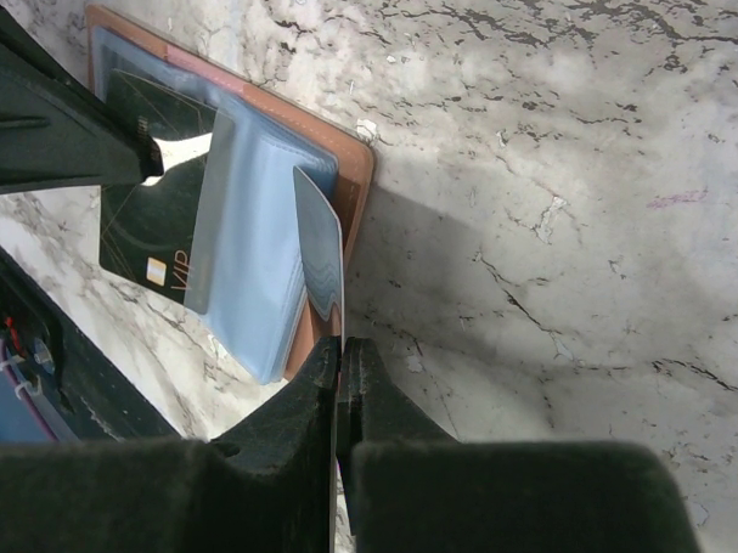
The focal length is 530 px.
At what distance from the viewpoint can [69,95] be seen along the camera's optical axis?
18.7 cm

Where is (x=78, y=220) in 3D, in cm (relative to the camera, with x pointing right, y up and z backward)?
(-16.9, 3.2, -30.5)

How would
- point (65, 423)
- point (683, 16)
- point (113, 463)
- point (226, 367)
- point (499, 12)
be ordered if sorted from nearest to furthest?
1. point (113, 463)
2. point (683, 16)
3. point (499, 12)
4. point (226, 367)
5. point (65, 423)

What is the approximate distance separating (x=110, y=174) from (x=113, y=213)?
0.038 m

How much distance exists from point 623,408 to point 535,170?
0.063 m

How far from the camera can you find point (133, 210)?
22.2 cm

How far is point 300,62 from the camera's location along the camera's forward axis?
0.161 meters

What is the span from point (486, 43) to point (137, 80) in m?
0.147

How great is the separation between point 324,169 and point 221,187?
50 mm

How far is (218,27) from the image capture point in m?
0.180

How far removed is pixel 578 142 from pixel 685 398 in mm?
63

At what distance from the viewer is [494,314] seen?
0.145m

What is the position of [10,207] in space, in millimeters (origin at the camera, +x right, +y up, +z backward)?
(-256, 49, -374)

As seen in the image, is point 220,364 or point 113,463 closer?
point 113,463

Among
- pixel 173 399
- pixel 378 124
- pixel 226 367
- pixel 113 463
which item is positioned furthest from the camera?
pixel 173 399

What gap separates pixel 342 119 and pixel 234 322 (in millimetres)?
94

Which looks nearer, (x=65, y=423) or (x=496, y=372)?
(x=496, y=372)

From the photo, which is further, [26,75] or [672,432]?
[26,75]

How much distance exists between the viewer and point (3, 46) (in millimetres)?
179

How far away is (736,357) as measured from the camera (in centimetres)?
11.0

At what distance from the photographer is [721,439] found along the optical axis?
11.7 cm

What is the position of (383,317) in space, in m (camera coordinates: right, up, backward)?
(0.005, -0.014, -0.172)

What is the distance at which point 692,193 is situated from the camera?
10.6 centimetres
